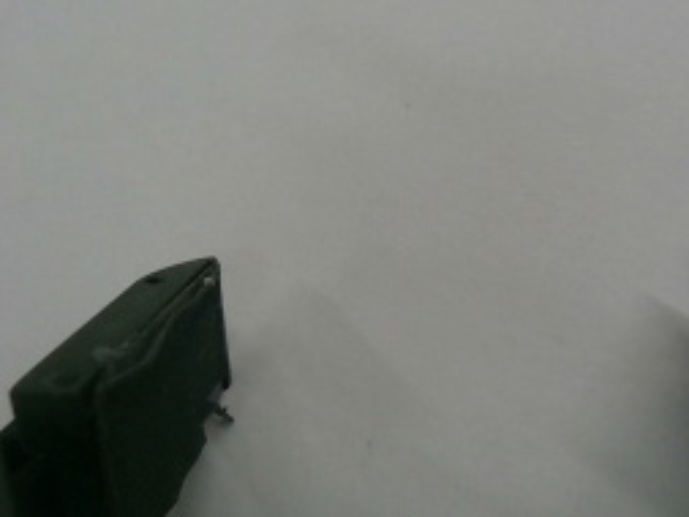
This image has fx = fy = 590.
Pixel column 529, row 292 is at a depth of 107 millimeters.
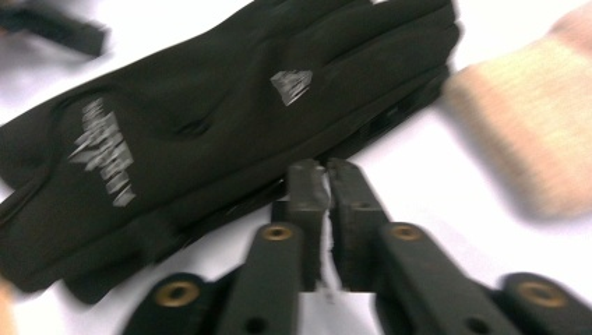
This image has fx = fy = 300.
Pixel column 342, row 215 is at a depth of 76 millimeters.
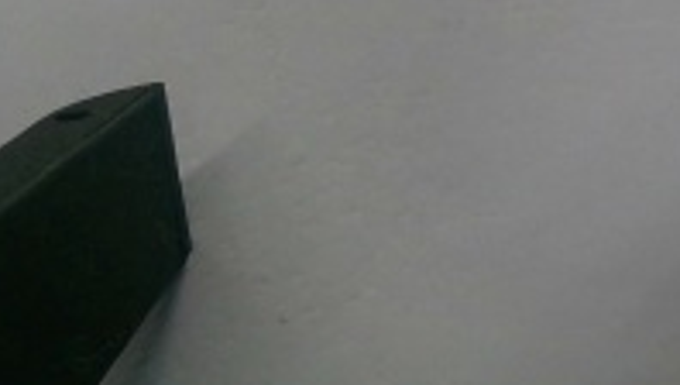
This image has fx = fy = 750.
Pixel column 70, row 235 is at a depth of 74 millimeters.
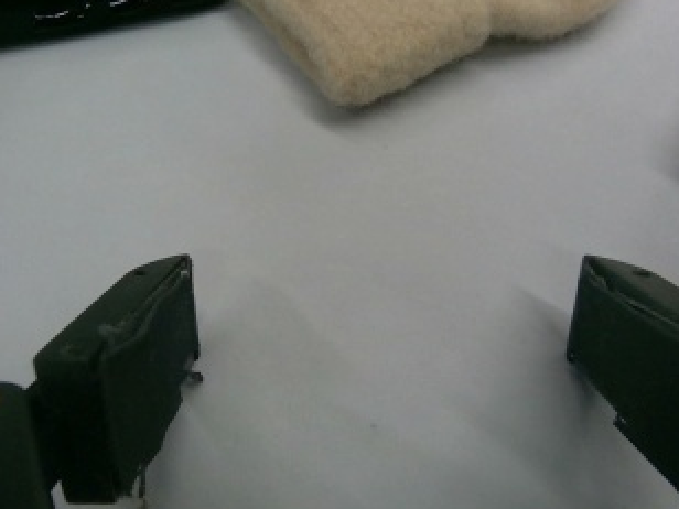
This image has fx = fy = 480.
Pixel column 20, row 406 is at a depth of 57 millimeters.
